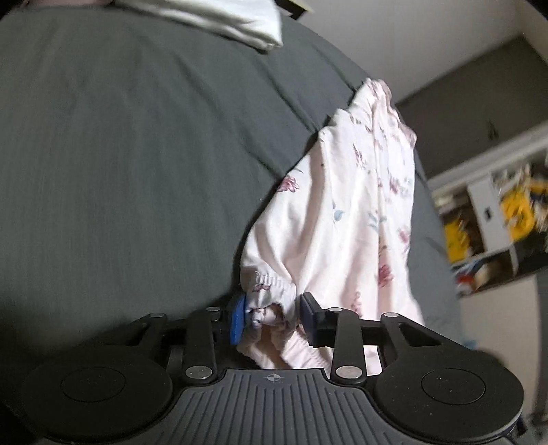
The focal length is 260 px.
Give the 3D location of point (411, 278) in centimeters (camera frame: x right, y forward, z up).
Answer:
(17.6, 29.4, -5.4)

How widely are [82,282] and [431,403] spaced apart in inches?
5.41

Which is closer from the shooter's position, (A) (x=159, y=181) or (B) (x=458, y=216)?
(A) (x=159, y=181)

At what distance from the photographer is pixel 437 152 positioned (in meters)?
1.90

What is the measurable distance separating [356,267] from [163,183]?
5.51 inches

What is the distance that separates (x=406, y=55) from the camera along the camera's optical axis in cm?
150.7

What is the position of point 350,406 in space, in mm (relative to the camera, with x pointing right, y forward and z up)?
(18, 49, -40)

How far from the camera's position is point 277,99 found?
22.4 cm

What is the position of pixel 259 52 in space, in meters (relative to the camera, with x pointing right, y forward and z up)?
(-0.016, 0.239, 0.210)

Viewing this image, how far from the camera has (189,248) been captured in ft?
0.43

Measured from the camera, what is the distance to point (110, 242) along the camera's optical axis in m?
0.11

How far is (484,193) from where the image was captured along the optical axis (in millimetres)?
1296

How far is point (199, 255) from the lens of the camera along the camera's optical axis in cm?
13.5

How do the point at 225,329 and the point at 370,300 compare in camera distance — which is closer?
the point at 225,329

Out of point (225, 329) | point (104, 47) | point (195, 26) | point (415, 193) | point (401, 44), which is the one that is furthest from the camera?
point (401, 44)

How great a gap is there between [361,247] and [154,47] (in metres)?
0.24

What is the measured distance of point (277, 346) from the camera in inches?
5.09

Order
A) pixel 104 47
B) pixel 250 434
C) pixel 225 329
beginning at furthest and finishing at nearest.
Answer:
pixel 104 47, pixel 225 329, pixel 250 434

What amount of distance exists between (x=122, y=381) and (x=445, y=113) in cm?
263.7

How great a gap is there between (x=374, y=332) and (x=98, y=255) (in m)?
0.13

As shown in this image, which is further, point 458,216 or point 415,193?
point 458,216

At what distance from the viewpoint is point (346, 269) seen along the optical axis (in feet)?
0.59

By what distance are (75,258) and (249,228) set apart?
102mm
